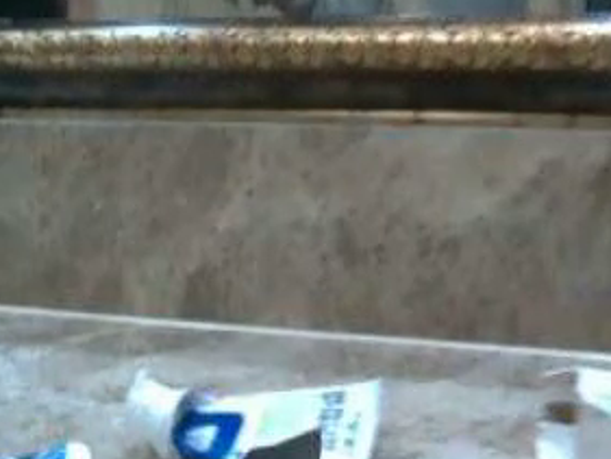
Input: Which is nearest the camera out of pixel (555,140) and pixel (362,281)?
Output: Pixel (555,140)
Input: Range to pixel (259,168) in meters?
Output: 0.551 m
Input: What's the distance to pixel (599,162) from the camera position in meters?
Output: 0.450 m
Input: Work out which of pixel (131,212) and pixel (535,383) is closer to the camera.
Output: Pixel (535,383)
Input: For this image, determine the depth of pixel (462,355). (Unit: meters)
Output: 0.501 m
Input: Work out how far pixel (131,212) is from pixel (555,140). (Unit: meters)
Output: 0.338 m
